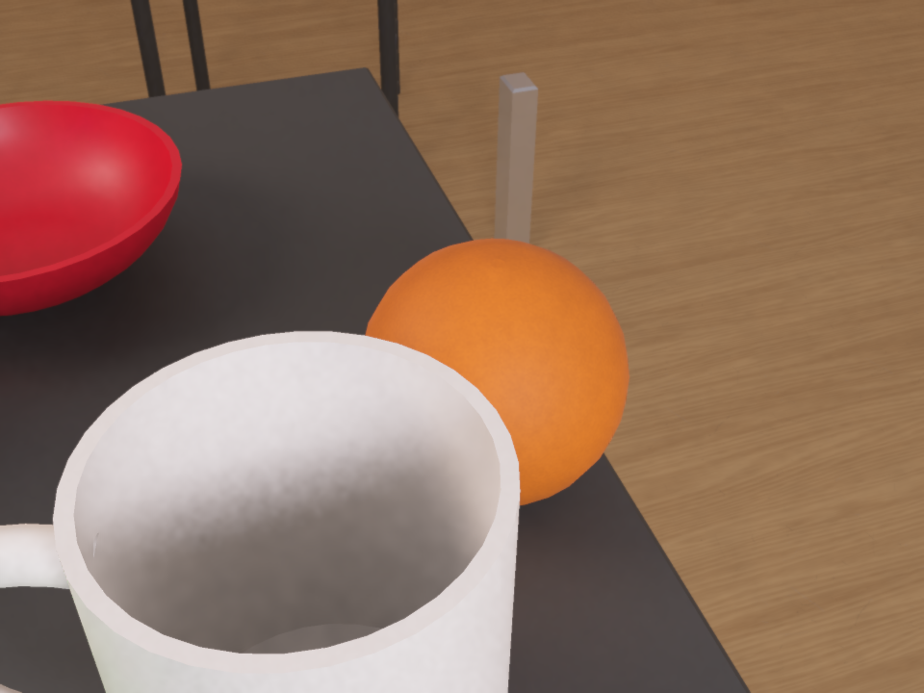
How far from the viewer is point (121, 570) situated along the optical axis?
0.637 ft

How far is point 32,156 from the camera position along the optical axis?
391mm

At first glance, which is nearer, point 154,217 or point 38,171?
point 154,217

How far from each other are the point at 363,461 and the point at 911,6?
274.1 cm

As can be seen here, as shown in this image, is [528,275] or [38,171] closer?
[528,275]

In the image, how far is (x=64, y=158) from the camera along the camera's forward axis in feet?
1.28

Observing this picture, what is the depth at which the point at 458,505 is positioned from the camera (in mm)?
207

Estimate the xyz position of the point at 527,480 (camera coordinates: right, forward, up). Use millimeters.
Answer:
(15, 253, -31)

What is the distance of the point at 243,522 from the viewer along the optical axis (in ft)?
0.73

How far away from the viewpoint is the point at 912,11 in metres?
2.58

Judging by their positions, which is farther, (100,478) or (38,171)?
(38,171)

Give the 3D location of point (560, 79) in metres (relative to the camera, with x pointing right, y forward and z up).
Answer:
(0.205, 2.292, 0.554)

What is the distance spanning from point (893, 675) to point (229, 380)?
117.9 centimetres

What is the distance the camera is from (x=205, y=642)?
0.767 ft

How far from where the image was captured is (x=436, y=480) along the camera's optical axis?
210mm

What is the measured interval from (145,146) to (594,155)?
173.6 centimetres

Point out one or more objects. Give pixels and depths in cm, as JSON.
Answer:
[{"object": "ball", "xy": [520, 348], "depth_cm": 24.3}]

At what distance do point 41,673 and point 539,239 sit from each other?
1.63m
